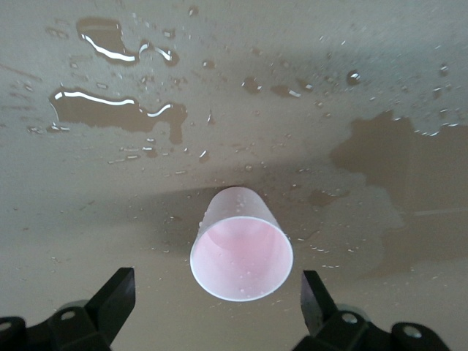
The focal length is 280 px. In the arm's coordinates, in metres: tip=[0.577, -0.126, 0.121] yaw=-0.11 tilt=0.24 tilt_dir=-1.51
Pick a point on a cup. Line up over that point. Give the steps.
Cup: at (241, 227)
Going straight down, the gripper lands at: (220, 200)
Error right in the picture: about 0.022 m
Error up in the picture: about -0.031 m
Picture right, in the arm's axes = (cos(yaw), sin(yaw)) = (cos(-0.11), sin(-0.11)) = (0.994, -0.110)
Picture up, in the arm's axes = (-sin(yaw), cos(yaw)) = (0.110, 0.994)
Move = error right * picture right + error up * picture up = 0.022 * (0.994, -0.110) + (-0.031) * (0.110, 0.994) = (0.018, -0.033) m
Target = tip + move = (0.577, -0.126) + (0.018, -0.033) = (0.595, -0.159) m
Distance to move = sqrt(0.018^2 + (-0.033)^2) = 0.038 m
Already lined up (within 0.02 m)? 0.038 >= 0.02, so no
